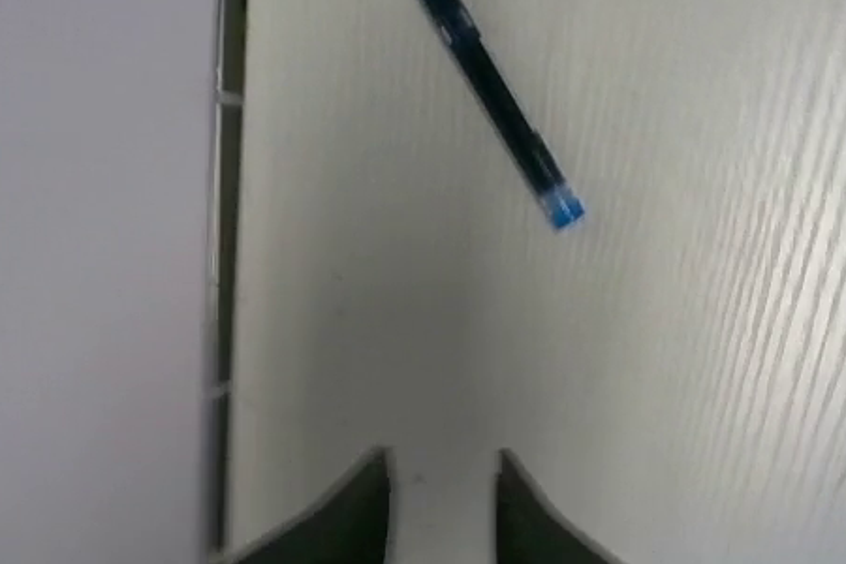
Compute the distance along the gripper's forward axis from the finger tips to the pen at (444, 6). It's 129 mm.
